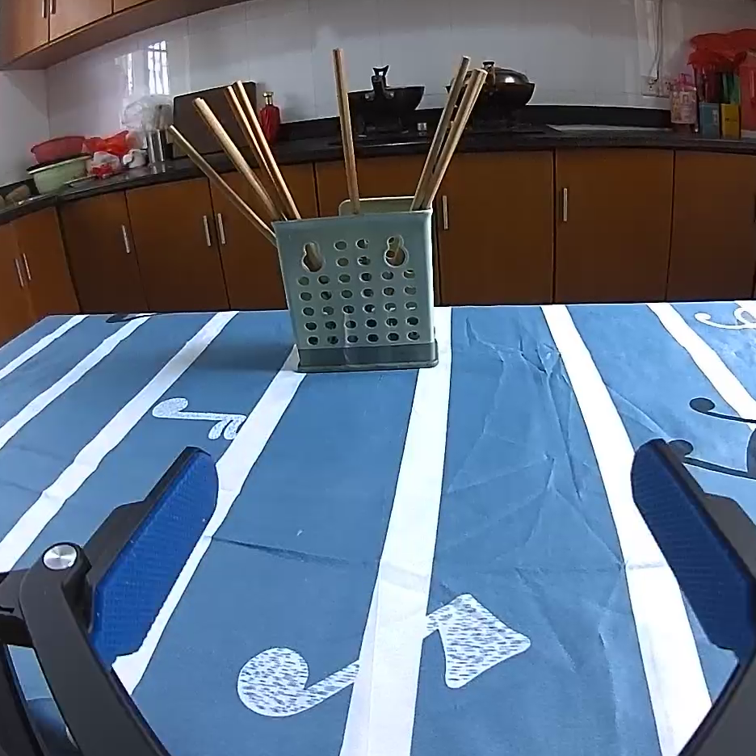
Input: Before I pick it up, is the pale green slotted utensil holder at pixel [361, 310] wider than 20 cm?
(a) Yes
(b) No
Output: (b)
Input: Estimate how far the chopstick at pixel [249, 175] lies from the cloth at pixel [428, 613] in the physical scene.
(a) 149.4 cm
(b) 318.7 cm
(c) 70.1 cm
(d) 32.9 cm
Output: (d)
